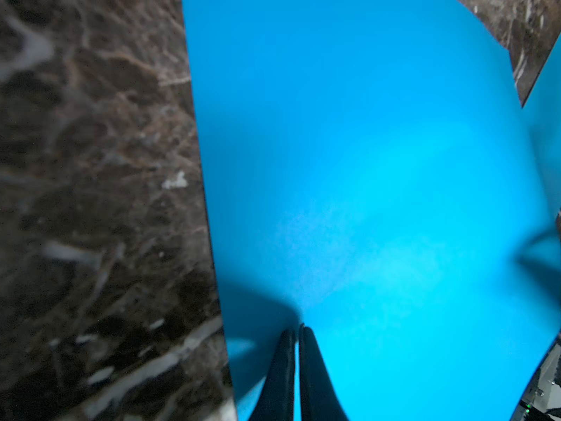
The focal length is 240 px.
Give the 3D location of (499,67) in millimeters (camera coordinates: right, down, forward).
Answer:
(143, -87, 143)

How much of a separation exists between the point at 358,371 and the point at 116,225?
4.61 inches

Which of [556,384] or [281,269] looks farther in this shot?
[556,384]

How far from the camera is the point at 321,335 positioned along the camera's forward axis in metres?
0.103

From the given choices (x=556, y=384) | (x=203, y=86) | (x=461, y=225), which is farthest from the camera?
(x=556, y=384)

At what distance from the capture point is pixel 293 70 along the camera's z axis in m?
0.074

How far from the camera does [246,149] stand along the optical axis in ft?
0.244

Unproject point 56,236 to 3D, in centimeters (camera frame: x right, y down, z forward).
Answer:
(-5.2, 0.6, 5.8)

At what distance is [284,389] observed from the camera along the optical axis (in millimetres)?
65

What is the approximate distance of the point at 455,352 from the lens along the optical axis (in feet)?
0.425

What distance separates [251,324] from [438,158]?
105mm

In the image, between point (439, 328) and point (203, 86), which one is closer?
point (203, 86)

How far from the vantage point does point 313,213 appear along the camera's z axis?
0.088 meters

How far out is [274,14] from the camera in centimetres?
6.9

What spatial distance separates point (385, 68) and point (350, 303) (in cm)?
9.2

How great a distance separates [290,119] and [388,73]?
0.148 feet

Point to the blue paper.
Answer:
(380, 182)

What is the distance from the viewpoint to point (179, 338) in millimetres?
76
